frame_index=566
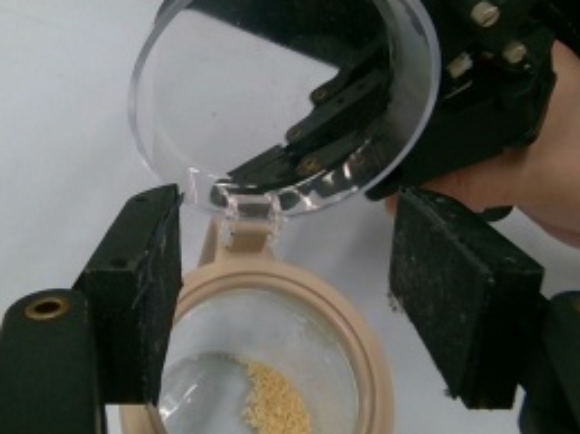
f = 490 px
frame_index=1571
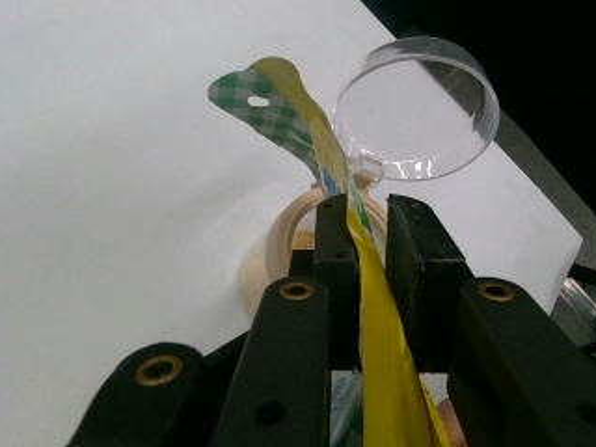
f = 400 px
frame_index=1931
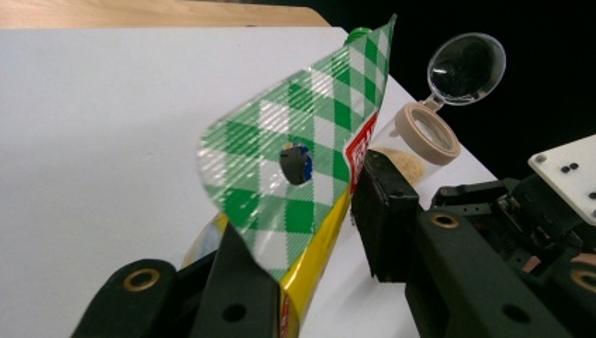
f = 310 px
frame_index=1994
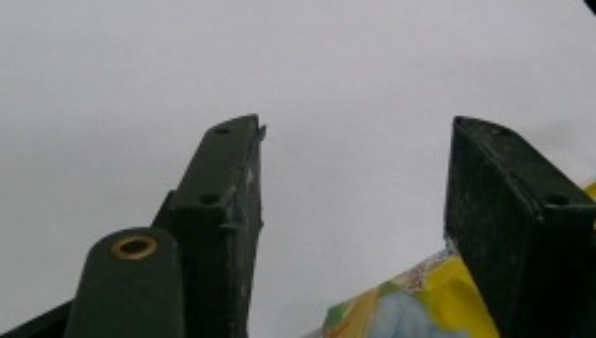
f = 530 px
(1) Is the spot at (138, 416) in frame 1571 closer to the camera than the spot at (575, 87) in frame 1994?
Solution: Yes
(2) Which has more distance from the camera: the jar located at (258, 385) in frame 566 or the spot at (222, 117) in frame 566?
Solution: The jar located at (258, 385) in frame 566
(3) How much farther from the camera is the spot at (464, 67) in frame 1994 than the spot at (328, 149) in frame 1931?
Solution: 354 mm
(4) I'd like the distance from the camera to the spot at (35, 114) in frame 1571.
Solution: 277 mm
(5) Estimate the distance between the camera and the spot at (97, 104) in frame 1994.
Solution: 254 mm
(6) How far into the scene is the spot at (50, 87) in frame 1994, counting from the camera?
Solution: 247 mm
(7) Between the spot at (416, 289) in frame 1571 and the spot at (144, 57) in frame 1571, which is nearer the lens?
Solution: The spot at (416, 289) in frame 1571
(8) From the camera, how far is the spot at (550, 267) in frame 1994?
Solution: 77 mm
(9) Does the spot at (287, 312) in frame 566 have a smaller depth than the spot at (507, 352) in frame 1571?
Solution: No
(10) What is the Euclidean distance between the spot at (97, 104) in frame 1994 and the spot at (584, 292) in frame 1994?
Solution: 229 mm
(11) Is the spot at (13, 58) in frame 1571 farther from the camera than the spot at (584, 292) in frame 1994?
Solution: Yes
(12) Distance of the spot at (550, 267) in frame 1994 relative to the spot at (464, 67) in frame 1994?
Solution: 376 mm
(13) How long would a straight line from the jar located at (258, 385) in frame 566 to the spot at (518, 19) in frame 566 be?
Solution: 179 mm
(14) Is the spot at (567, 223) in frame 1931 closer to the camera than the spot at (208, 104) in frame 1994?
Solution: Yes
